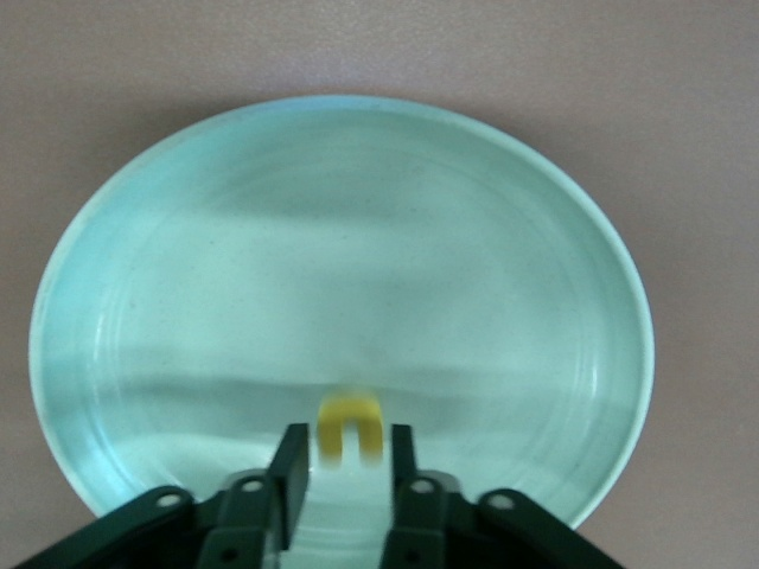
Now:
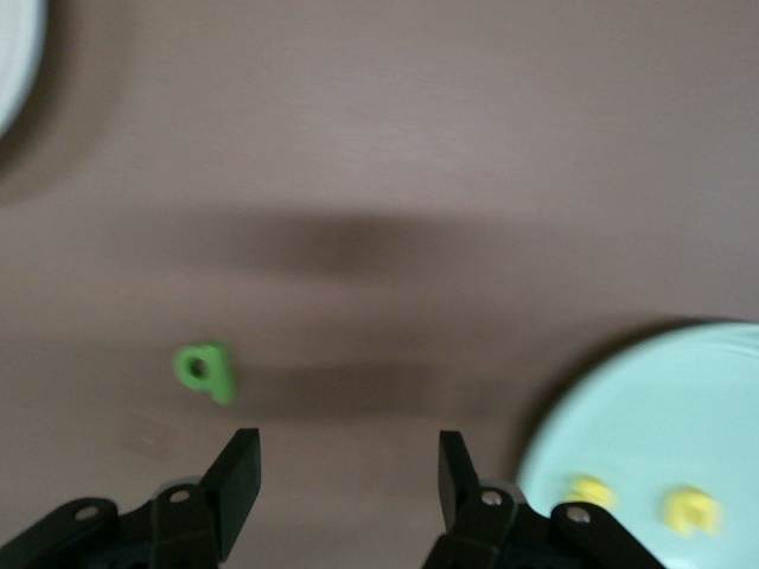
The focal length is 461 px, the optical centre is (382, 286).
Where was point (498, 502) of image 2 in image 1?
on the gripper
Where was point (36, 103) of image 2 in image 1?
out of view
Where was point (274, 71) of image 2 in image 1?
out of view
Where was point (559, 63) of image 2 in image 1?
out of view
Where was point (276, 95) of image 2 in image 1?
out of view
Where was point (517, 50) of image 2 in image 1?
out of view
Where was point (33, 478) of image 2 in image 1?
out of view
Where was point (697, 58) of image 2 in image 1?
out of view
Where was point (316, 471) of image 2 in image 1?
out of view
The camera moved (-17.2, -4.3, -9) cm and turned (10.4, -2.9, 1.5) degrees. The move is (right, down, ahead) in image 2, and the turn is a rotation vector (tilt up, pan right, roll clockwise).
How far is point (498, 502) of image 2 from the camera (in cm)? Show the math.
Same point in image 1: it moves with the camera, so can't triangulate
Depth: about 11.0 cm
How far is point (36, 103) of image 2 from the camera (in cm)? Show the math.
Same point in image 1: out of view, so can't triangulate
Depth: about 22.0 cm
